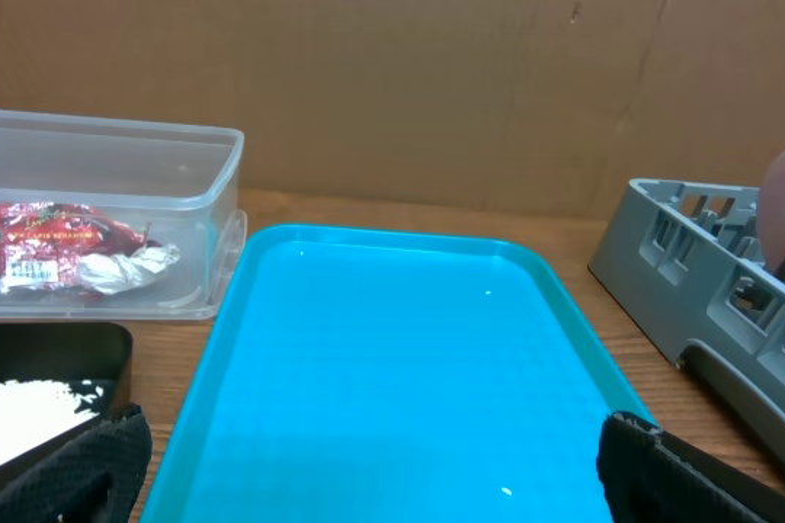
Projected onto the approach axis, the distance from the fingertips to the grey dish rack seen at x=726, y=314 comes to 23 cm.
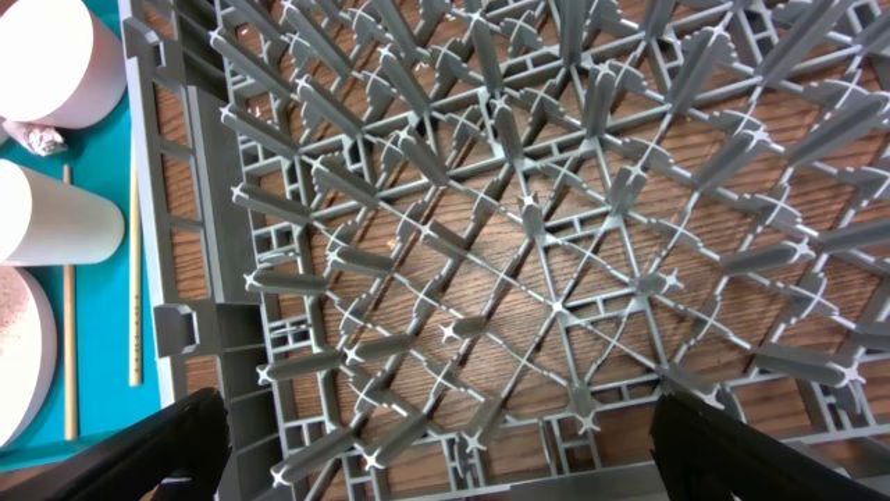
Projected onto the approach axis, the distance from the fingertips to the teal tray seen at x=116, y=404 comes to 21 cm.
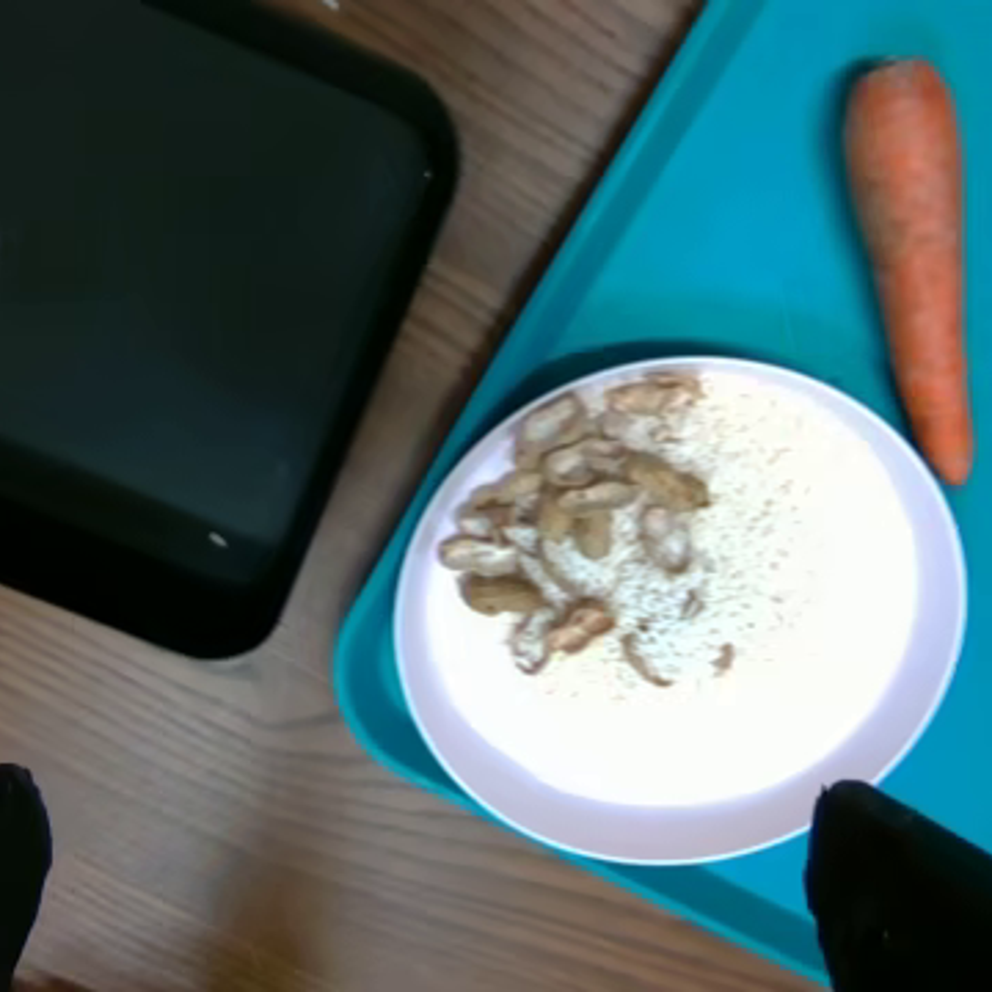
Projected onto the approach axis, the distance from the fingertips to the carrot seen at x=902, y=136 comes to 19 cm.
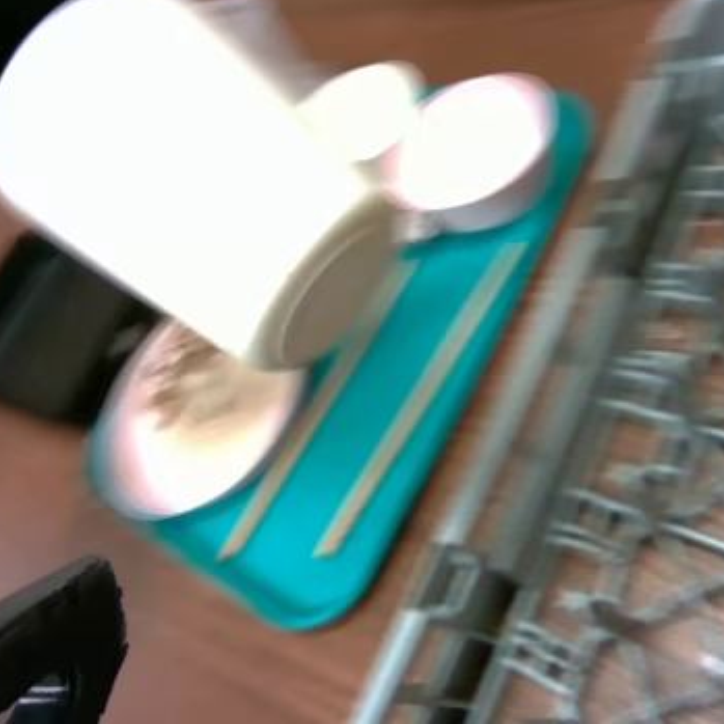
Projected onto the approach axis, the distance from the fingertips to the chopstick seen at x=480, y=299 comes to 36 cm.
